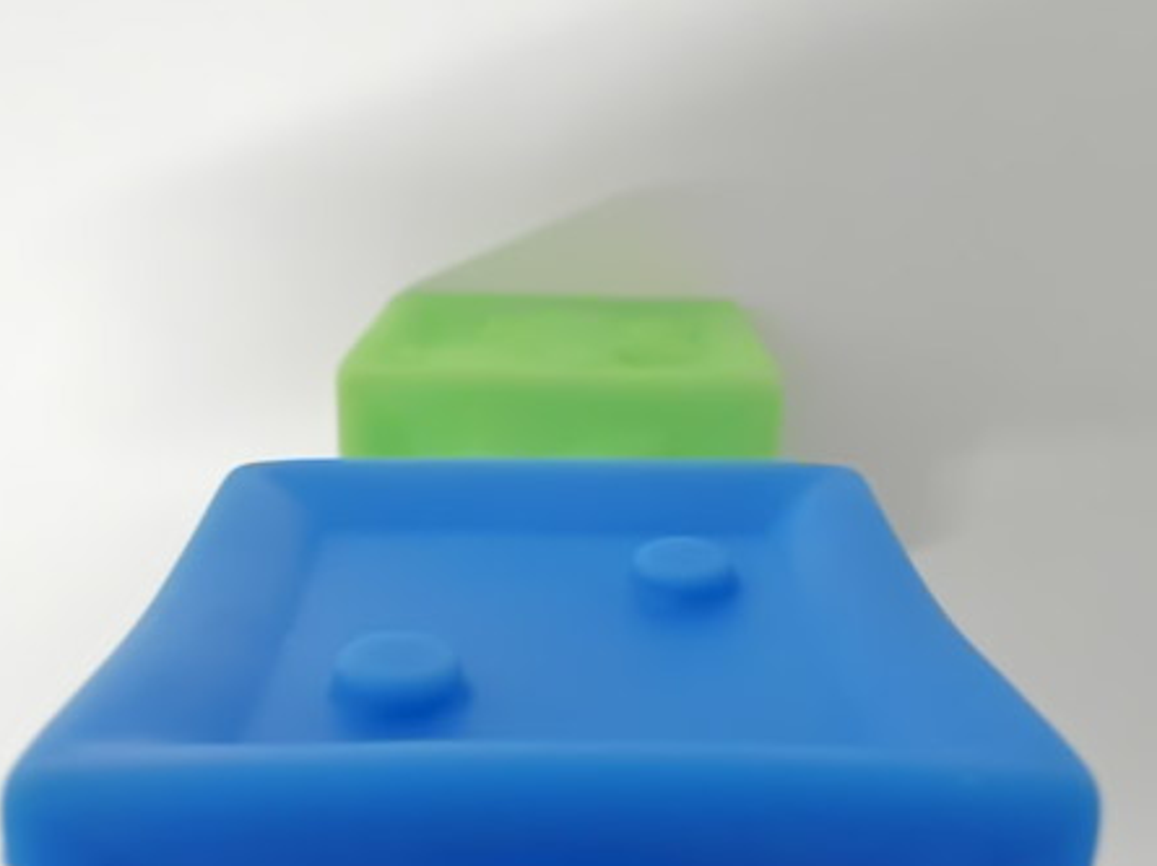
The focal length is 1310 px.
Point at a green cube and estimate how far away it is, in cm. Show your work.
Pixel: (456, 375)
Edge pixels: (339, 374), (778, 374)
Size in the image = 778 − 339 = 439 px
Real size ≈ 5.1 cm
Depth = focal length × real size / size in the image = 1310 × 5.1 / 439 = 15.2 cm
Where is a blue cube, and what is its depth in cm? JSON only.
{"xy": [479, 778], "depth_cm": 7.2}
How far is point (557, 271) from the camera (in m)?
0.199
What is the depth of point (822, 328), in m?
0.201
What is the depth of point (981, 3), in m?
0.188
